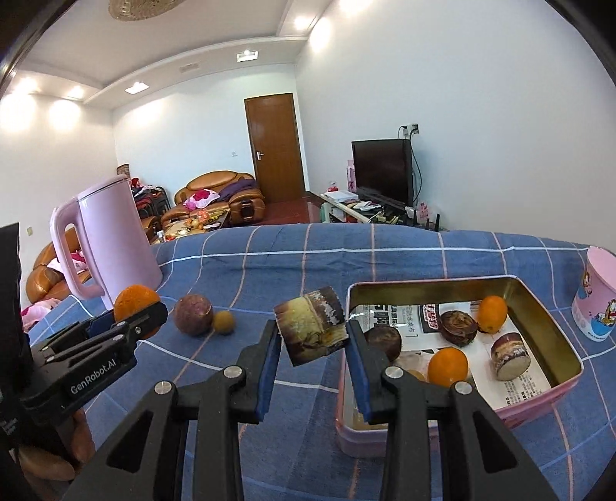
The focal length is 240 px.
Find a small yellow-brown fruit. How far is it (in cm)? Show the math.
Location: (223, 324)
Edges: (223, 310), (223, 335)
Apparent size = 335 - 310 = 25 px
True size: about 2.7 cm
Distance = focal length * true size / apparent size = 240 * 2.7 / 25 = 25.9 cm
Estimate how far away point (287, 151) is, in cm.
398.0
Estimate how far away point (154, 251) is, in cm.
43.4
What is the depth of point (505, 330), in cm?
18.2
